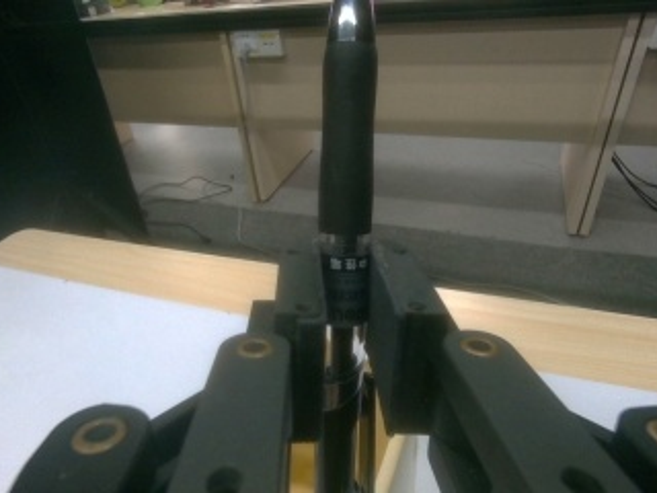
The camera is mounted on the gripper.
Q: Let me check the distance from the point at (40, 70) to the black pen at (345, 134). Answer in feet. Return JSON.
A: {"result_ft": 4.6}
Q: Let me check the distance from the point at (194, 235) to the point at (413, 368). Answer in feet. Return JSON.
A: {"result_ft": 6.0}
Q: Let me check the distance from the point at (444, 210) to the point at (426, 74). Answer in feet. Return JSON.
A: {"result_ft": 1.9}
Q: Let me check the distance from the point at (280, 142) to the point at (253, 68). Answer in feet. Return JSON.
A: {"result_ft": 1.3}
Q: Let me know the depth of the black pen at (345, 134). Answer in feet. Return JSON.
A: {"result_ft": 0.3}
